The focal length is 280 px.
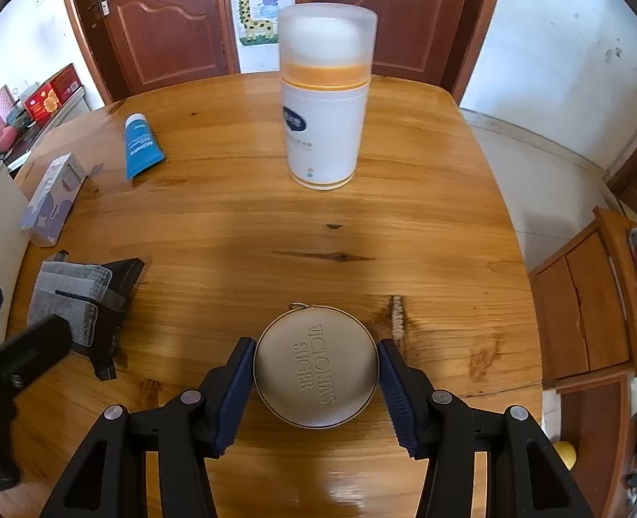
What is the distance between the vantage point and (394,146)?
0.199 m

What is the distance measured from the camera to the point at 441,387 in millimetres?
120

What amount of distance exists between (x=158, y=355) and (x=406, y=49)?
66.42 inches

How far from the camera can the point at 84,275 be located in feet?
0.361

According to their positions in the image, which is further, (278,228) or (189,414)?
(278,228)

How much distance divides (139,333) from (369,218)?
155 millimetres

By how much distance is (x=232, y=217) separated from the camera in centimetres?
16.5

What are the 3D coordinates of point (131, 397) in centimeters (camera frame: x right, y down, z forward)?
(-10.5, 7.6, 11.2)

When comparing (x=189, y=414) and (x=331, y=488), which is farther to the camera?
(x=331, y=488)

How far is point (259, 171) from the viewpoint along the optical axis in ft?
0.601

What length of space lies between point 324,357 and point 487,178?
0.637ft

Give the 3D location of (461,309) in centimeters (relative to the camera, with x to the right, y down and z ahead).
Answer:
(8.2, 2.8, 14.0)

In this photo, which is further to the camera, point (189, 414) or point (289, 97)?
point (289, 97)

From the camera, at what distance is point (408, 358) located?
128mm

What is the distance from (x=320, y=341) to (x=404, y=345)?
0.051m

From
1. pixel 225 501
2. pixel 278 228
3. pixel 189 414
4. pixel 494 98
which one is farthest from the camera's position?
pixel 494 98

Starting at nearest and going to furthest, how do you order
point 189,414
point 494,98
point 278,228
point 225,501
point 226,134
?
point 189,414, point 225,501, point 278,228, point 226,134, point 494,98

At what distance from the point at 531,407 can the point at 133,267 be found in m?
0.251

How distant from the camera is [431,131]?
0.697 ft

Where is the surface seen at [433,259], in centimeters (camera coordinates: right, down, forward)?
(6.9, -0.1, 15.4)

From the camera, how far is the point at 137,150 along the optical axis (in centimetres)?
18.2

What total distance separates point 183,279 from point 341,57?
142 millimetres

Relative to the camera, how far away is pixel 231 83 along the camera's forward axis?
25.2cm
